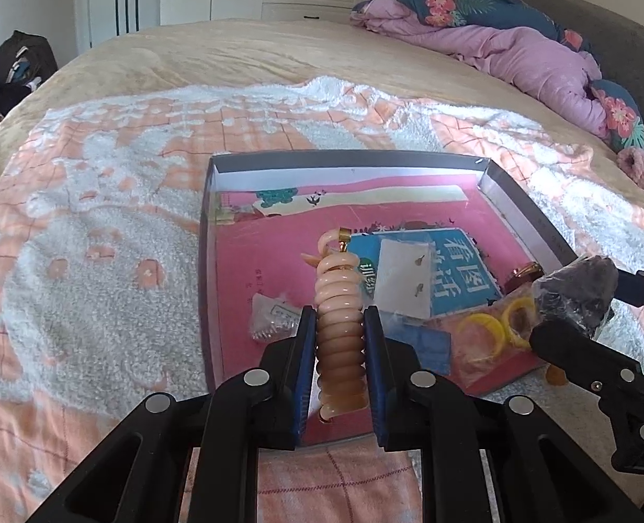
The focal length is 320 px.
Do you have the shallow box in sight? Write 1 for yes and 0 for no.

1

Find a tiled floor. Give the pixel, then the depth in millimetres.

not in this picture

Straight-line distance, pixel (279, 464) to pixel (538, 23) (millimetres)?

1543 millimeters

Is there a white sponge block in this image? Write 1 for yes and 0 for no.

0

